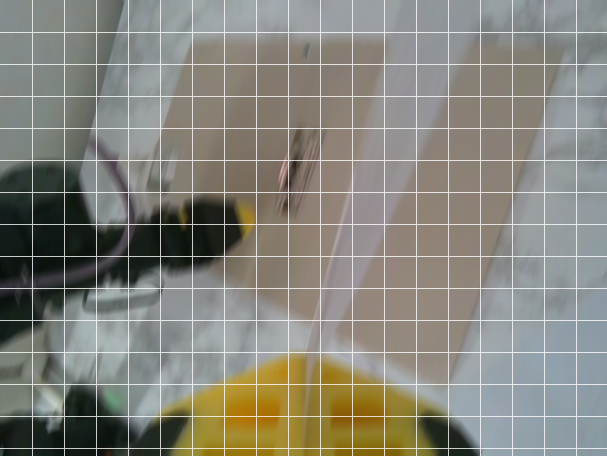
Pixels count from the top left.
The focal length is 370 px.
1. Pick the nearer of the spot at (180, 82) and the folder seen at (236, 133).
the folder seen at (236, 133)
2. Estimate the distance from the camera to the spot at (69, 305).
roughly 64.9 cm
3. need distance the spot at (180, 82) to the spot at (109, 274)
roughly 35.0 cm
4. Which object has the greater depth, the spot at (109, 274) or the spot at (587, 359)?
the spot at (109, 274)
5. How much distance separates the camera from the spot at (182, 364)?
roughly 48.6 cm
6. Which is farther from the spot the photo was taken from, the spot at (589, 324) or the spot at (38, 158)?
the spot at (38, 158)
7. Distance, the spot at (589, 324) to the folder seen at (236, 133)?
roughly 41.9 cm
